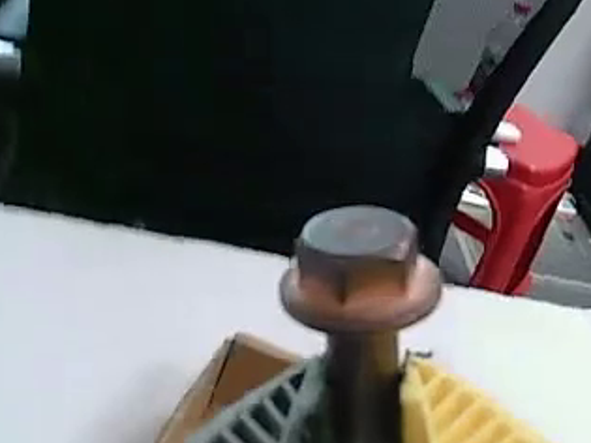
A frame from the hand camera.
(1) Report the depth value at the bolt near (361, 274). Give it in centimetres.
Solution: Approx. 11.2cm.
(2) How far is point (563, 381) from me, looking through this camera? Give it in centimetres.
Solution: Approx. 49.8cm.
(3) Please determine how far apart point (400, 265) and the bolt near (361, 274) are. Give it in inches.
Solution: Approx. 0.2in.
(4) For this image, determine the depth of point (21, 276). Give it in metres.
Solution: Approx. 0.450m.
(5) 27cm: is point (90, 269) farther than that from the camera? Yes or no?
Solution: Yes.
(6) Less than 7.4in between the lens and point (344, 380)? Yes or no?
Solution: Yes.
